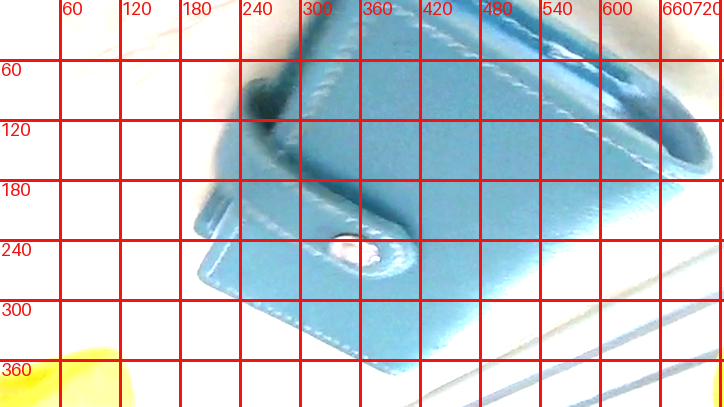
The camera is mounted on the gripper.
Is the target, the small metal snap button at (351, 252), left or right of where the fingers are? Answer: left
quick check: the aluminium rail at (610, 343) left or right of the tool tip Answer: right
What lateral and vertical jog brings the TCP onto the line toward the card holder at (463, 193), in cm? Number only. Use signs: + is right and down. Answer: [0.9, -1.6]
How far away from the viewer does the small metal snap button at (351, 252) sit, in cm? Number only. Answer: 12.1
